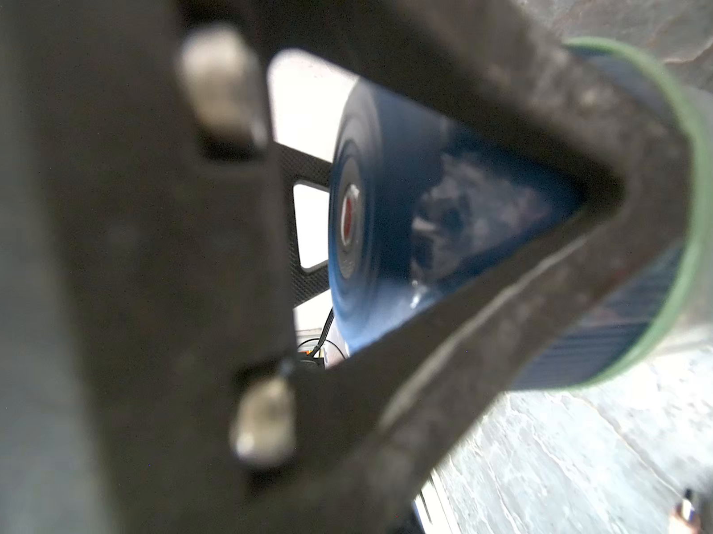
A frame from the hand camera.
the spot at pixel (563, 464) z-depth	13.8 centimeters
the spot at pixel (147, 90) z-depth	2.6 centimeters
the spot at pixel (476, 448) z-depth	20.0 centimeters
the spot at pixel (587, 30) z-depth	12.5 centimeters
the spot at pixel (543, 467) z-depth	14.9 centimeters
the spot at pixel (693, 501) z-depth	9.5 centimeters
